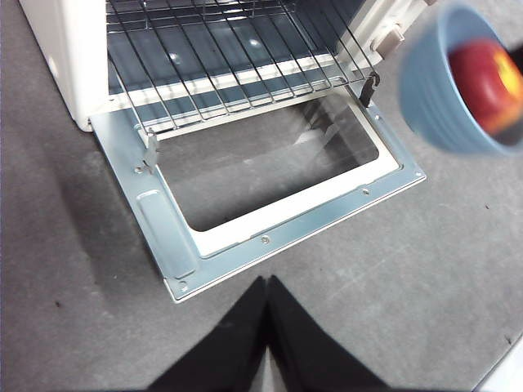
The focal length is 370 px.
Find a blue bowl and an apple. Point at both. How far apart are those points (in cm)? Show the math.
Blue bowl: at (435, 109), depth ≈ 27.4 cm
Apple: at (487, 77), depth ≈ 27.5 cm
Offset across the image ≈ 4.6 cm
Depth offset = 27.5 − 27.4 = 0.1 cm
Total distance = √(offset across the image² + depth offset²) = √(4.6² + 0.1²) = 4.6 cm
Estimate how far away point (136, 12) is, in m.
0.378
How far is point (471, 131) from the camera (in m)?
0.262
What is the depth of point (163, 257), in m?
0.267
